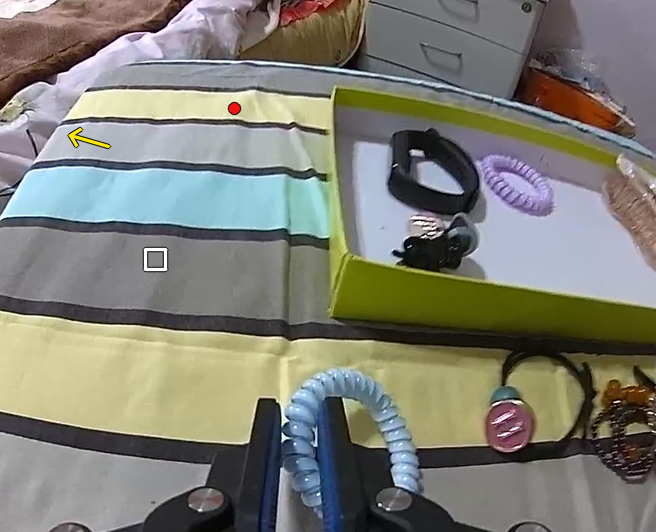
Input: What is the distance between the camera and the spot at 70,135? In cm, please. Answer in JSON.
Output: {"estimate_cm": 24.8}
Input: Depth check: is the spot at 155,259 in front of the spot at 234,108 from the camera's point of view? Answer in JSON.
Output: {"estimate": true}
